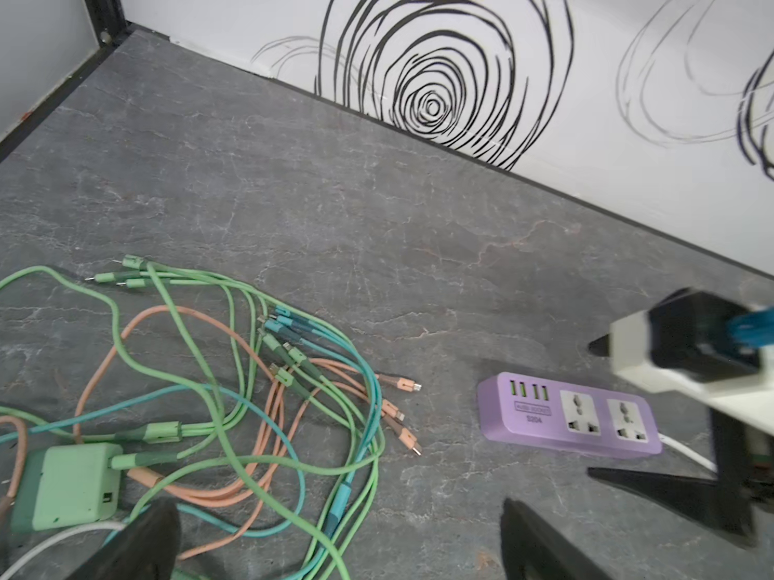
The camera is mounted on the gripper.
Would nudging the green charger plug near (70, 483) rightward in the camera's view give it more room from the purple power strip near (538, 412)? no
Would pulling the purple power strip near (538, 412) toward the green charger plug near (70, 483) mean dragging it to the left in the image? yes
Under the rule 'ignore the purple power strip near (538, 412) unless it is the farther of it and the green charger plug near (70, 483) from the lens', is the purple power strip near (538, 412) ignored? no
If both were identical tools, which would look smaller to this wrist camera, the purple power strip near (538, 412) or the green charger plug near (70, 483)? the purple power strip
